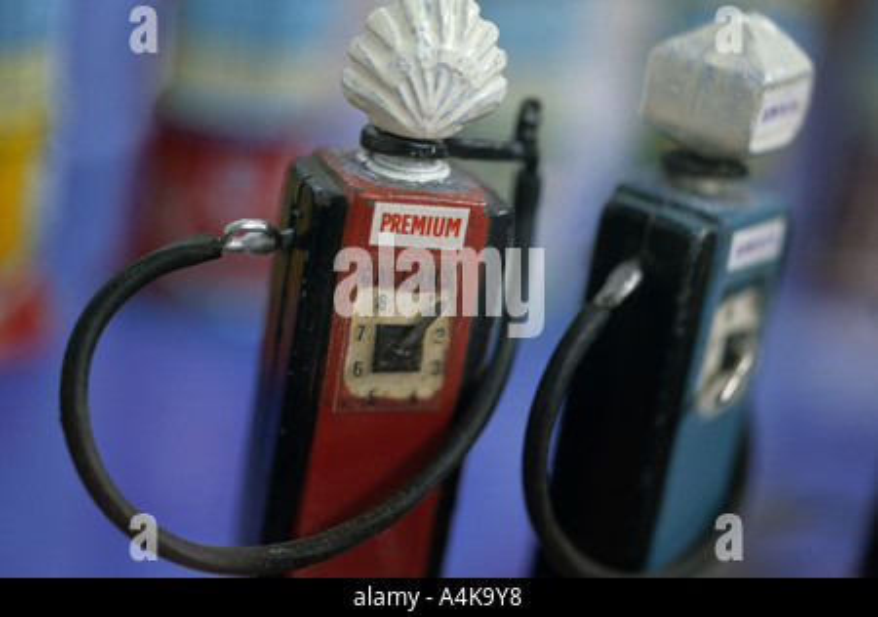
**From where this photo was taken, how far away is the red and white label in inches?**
5.7

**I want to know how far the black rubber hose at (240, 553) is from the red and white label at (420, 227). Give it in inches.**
1.3

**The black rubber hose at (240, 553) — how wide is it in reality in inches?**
1.3

